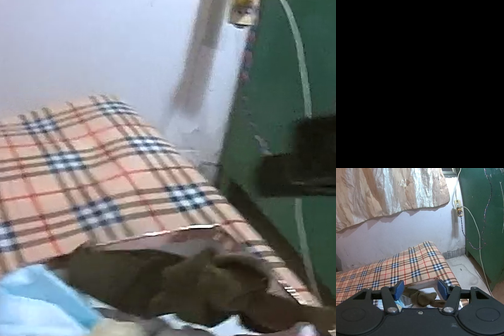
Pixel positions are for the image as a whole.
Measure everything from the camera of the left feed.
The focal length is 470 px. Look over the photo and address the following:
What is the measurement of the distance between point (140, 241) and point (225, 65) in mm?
884

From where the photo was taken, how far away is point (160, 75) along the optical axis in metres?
1.112

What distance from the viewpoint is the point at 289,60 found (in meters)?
0.989

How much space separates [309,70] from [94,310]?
802 mm

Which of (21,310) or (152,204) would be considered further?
(152,204)

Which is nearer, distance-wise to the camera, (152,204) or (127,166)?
(152,204)

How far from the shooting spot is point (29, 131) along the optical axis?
56.6 cm

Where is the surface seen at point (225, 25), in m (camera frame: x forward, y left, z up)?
(1.113, -0.135, 0.351)

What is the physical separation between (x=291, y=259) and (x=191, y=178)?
2.084ft

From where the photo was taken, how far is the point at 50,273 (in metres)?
0.276

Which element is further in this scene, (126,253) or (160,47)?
(160,47)

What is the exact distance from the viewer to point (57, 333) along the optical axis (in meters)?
0.251

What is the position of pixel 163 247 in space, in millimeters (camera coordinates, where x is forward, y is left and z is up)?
(364, 4, -62)

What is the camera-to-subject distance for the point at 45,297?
26.4 centimetres

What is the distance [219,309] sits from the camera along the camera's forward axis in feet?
0.933

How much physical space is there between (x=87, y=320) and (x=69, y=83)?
2.716 feet

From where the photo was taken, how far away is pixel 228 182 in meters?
1.273
